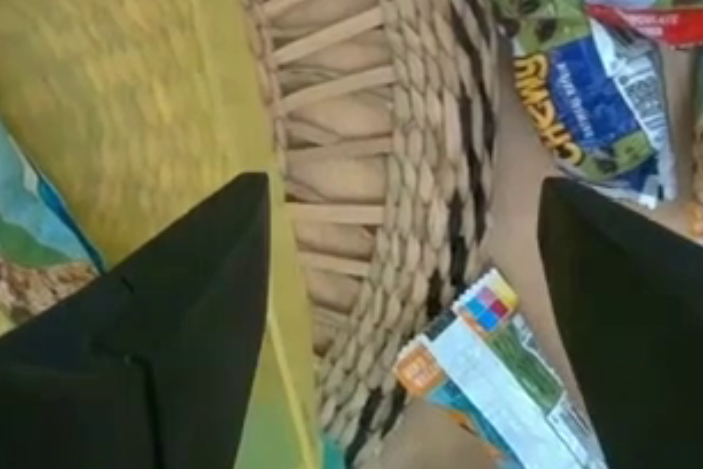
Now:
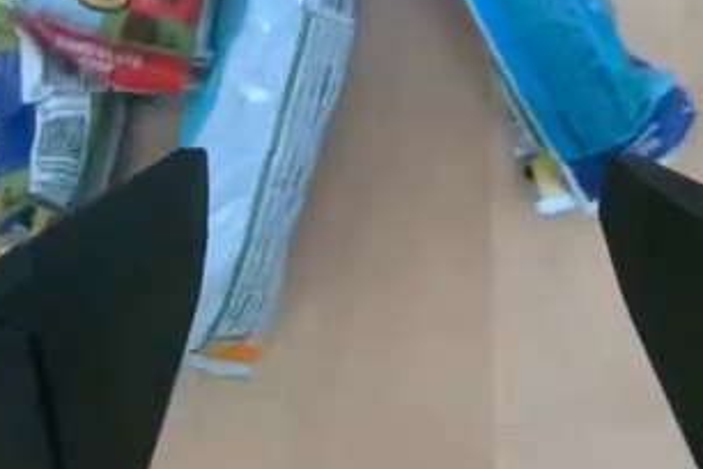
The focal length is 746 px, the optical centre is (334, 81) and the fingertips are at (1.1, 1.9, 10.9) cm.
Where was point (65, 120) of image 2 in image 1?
[644, 83]
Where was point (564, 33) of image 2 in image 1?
out of view
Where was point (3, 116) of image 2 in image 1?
[590, 90]
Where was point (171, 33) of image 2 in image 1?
out of view
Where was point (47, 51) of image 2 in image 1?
[611, 30]
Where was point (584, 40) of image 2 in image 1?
out of view
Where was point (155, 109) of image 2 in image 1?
[686, 53]
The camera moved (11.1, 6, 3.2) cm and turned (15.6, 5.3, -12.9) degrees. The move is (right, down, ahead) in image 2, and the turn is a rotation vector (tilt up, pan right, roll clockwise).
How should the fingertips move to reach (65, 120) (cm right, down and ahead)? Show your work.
Match in image 1: (644, 83)
Lens distortion: small
Corrected for the turn = (644, 83) rotated by (-15.6, -5.3, 12.9) degrees = (548, 350)
Disparity in x = 548 - 65 = 483 px
Pixels from centre = 548 - 334 = 214 px
Depth = (focal length * move right - pixels from centre * move ahead) / disparity = (746 * 11.1 - 214 * 3.2) / 483 = (8280.6 - 684.8) / 483 = 7595.8 / 483 = 15.7 cm
Right of the camera = (x - centre x) * depth / focal length = (65 - 334) * 15.7 / 746 = -5.7 cm
Down from the camera = (y - centre y) * depth / focal length = (120 - 81) * 15.7 / 746 = 0.8 cm
Offset = (right, down, depth) - fingertips = (-5.7, 0.8, 15.7) - (1.1, 1.9, 10.9) = (-6.8, -1.1, 4.8) cm
Between the fingers? no
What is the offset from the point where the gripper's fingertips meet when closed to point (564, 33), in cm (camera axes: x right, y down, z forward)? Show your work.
Match in image 1: out of view, so can't triangulate
Depth ~ 15.5 cm
Right of the camera = (x - centre x) * depth / focal length = (564 - 334) * 15.5 / 746 = 4.8 cm
Down from the camera = (y - centre y) * depth / focal length = (33 - 81) * 15.5 / 746 = -1.0 cm
Offset = (right, down, depth) - fingertips = (4.8, -1.0, 15.5) - (1.1, 1.9, 10.9) = (3.7, -2.9, 4.6) cm
Between the fingers? no
